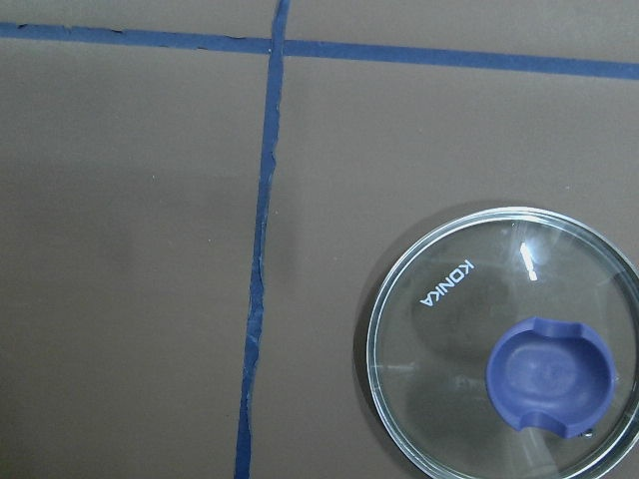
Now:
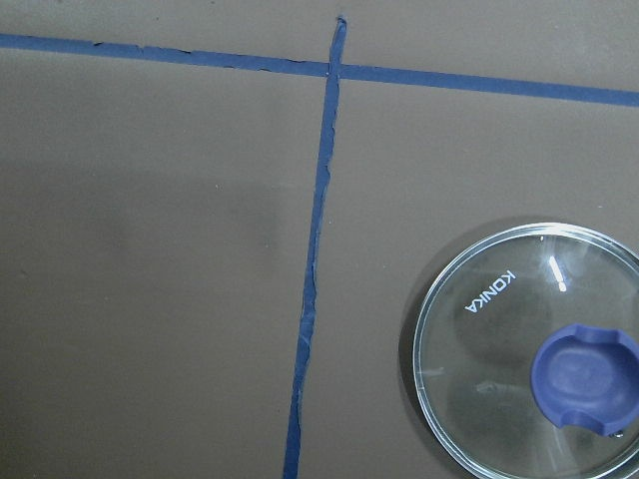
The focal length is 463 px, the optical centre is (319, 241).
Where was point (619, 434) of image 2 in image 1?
[588, 433]
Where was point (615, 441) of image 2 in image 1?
[584, 440]
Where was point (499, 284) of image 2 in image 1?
[456, 275]
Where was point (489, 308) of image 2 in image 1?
[448, 301]
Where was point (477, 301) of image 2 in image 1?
[433, 294]
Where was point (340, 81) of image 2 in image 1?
[284, 58]
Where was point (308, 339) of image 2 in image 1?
[256, 339]
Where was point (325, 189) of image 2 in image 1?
[271, 176]
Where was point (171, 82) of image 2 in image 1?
[101, 65]
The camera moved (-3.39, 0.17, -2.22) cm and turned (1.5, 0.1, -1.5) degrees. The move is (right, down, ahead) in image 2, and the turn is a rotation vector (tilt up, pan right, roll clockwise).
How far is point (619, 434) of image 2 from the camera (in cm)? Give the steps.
In image 1: (588, 433)
Lens distortion: small
With the camera's turn undone = (588, 433) rotated by (-1.5, -0.1, 1.5) degrees = (585, 454)
Shift in x = 585 − 619 = -34 px
Pixels from centre = 585 − 319 = 266 px
Depth = (focal length × move right − pixels from centre × move ahead) ÷ shift = (463 × (-3.39) − 266 × (-2.22)) ÷ (-34) = (-1569.57 − (-590.52)) ÷ (-34) = -979.05 ÷ (-34) = 28.8 cm
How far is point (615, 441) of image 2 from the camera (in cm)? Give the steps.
In image 1: (584, 440)
Lens distortion: small
With the camera's turn undone = (584, 440) rotated by (-1.5, -0.1, 1.5) degrees = (581, 461)
Shift in x = 581 − 615 = -34 px
Pixels from centre = 581 − 319 = 262 px
Depth = (focal length × move right − pixels from centre × move ahead) ÷ shift = (463 × (-3.39) − 262 × (-2.22)) ÷ (-34) = (-1569.57 − (-581.64)) ÷ (-34) = -987.93 ÷ (-34) = 29.1 cm
